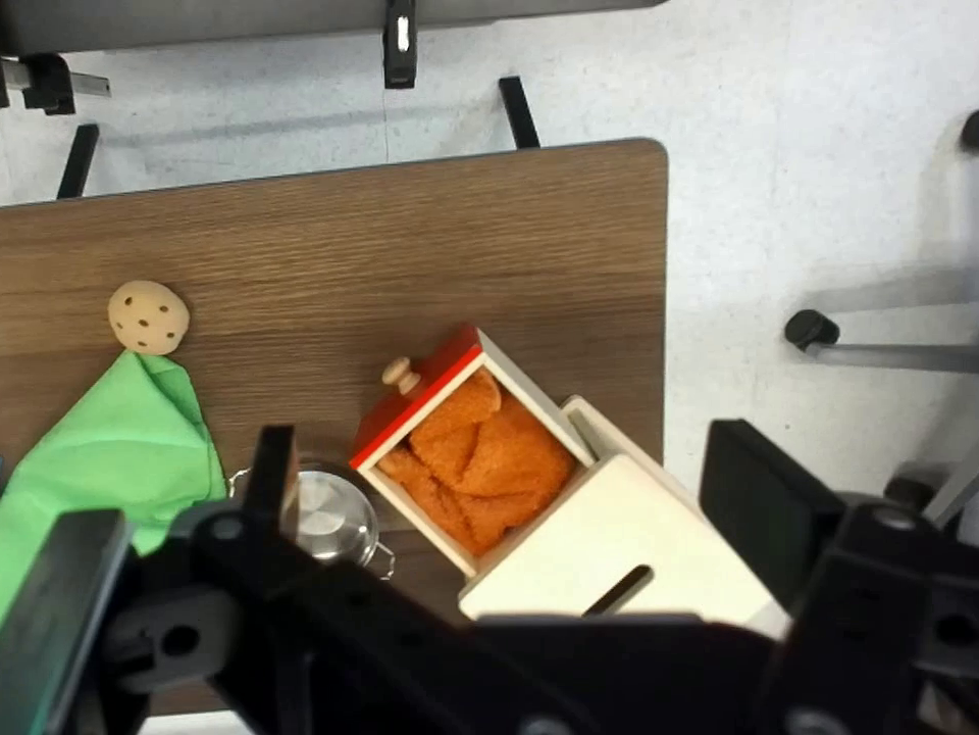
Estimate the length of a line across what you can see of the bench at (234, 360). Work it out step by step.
Physical size ≈ 21.0 cm
Opposite edges: (223, 184), (242, 467)
Size in the image = √((242 − 223)² + (467 − 184)²) = 284 px
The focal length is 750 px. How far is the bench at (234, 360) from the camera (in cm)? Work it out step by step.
Depth = focal length × physical size / size in the image = 750 × 21.0 / 284 = 55.5 cm
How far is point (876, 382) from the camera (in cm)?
125.7
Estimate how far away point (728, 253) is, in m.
1.193
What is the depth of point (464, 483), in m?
0.498
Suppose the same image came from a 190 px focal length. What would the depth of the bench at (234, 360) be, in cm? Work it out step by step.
Depth = focal length × physical size / size in the image = 190 × 21.0 / 284 = 14.0 cm
